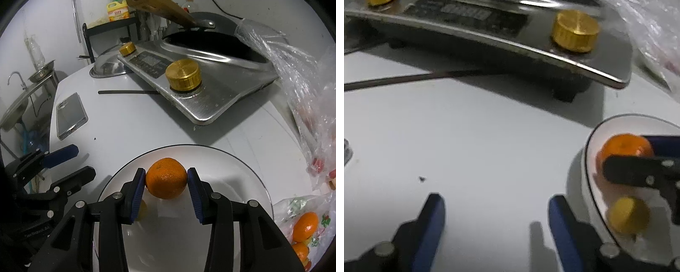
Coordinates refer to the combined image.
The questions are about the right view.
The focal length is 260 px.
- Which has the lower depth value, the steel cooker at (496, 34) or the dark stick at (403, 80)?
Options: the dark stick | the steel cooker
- the steel cooker
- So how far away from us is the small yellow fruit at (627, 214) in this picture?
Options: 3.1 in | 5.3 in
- 5.3 in
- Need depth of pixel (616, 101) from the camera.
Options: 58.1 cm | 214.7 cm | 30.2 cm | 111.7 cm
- 30.2 cm
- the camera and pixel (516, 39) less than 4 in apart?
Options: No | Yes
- No
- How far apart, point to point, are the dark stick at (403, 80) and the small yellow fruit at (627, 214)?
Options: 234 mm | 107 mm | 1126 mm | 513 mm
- 234 mm
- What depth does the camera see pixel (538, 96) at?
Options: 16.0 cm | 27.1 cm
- 27.1 cm
